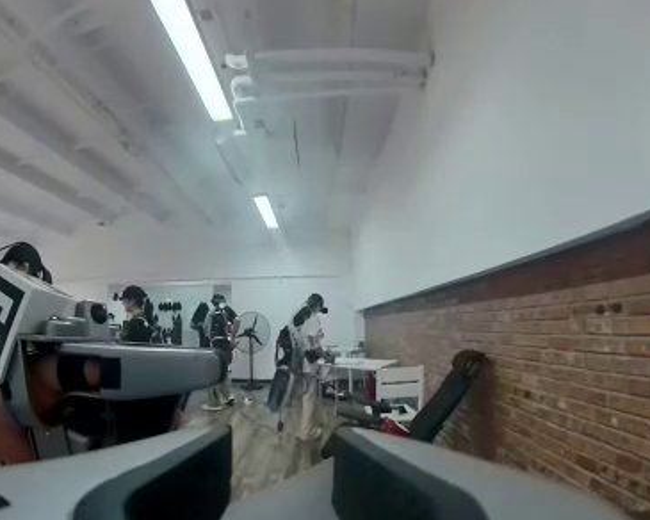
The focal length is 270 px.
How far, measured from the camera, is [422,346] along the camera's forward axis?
2275mm

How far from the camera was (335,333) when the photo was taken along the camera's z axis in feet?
16.10

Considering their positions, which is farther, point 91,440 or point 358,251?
point 358,251

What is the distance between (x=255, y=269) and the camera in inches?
194.61

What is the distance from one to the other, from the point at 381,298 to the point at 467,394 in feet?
5.68

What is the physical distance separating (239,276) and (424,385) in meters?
3.75

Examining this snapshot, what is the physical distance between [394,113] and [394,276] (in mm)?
1554

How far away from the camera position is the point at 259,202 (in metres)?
3.58

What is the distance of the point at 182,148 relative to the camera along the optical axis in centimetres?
309.6

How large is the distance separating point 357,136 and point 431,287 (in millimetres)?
1787

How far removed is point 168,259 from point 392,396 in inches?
181.86

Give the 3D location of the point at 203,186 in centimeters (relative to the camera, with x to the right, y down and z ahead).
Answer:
(-189.7, -123.4, 402.7)

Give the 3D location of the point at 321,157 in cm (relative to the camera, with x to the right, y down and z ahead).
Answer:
(-2.4, -123.0, 321.0)

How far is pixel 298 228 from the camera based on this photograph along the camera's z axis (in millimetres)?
5242

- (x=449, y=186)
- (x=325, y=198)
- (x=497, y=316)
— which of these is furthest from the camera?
(x=325, y=198)

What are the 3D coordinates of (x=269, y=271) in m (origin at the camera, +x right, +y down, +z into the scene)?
(-1.029, 0.206, 4.979)

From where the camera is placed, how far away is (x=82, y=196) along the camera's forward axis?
366.6cm

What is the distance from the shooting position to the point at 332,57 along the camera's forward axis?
151.9 centimetres

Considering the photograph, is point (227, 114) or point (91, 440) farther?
point (227, 114)

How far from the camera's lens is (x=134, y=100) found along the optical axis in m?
2.18

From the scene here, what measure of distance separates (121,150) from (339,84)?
3.00 metres

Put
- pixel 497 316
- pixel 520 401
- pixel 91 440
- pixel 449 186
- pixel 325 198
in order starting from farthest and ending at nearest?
1. pixel 325 198
2. pixel 449 186
3. pixel 497 316
4. pixel 520 401
5. pixel 91 440

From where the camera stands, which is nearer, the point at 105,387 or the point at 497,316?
the point at 105,387
